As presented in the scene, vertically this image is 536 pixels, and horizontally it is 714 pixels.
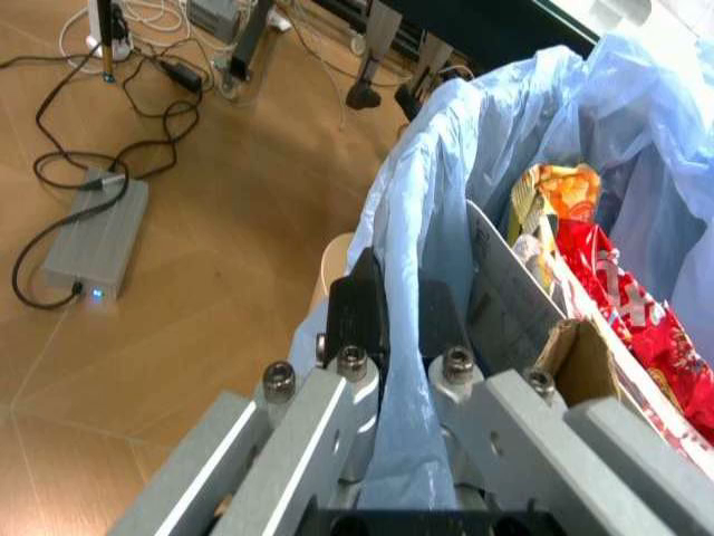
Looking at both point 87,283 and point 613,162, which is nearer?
point 613,162

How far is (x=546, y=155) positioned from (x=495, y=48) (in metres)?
0.11

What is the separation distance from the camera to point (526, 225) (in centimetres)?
14.9

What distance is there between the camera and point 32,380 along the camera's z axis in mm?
659

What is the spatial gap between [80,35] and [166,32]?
10.57 inches

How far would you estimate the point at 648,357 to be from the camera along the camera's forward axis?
13.4cm

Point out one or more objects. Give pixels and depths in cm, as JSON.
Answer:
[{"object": "trash bin", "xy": [442, 212], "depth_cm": 13.3}]

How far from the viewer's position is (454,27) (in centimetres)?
24.3

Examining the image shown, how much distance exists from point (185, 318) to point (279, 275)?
257 millimetres

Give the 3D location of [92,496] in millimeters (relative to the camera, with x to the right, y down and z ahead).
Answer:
(-451, 297, 616)

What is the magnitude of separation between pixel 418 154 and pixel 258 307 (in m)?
0.85

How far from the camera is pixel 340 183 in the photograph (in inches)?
51.01

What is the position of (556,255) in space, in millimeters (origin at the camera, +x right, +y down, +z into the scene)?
(73, -3, 130)

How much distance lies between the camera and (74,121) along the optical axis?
0.96m

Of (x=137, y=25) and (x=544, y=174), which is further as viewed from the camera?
(x=137, y=25)

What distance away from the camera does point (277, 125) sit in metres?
1.31

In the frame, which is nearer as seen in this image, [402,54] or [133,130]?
[133,130]

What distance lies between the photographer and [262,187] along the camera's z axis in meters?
1.13
